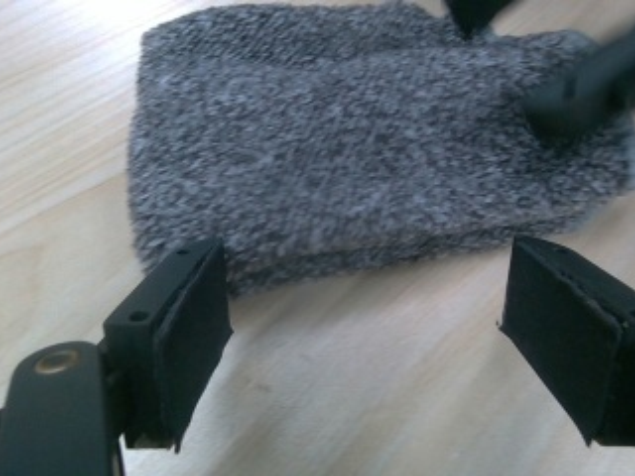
What depth does the camera see the cloth at (x=352, y=149) at (centimetres)? Leave out the unit.
Answer: 11.2
Compute the depth of the spot at pixel (x=253, y=215) in camera coordinates. [centimetres] Leave out the unit.
Answer: 10.0
Please compare the spot at pixel (x=576, y=354) and the spot at pixel (x=276, y=60) and say which is nearer to the camera.
Answer: spot at pixel (x=576, y=354)
Tell me how far it is between the cloth at (x=352, y=149) and the spot at pixel (x=276, y=60). [centimetres] Leave out the unit.
Answer: 4.2
which one closer to camera, the spot at pixel (x=604, y=350) or the spot at pixel (x=326, y=88)?
Answer: spot at pixel (x=604, y=350)
Give me the direct distance from the spot at pixel (x=326, y=88) to the spot at pixel (x=253, y=215). [centimetres] Leave out the unit.
Answer: 4.7
what is distance of the spot at pixel (x=376, y=262) to the camera
[centimetres] Leave out the unit.
Answer: 13.5
How far into the scene is the spot at pixel (x=36, y=110), counting from the camera (centimetres)? Leave out the unit.
Answer: 16.0
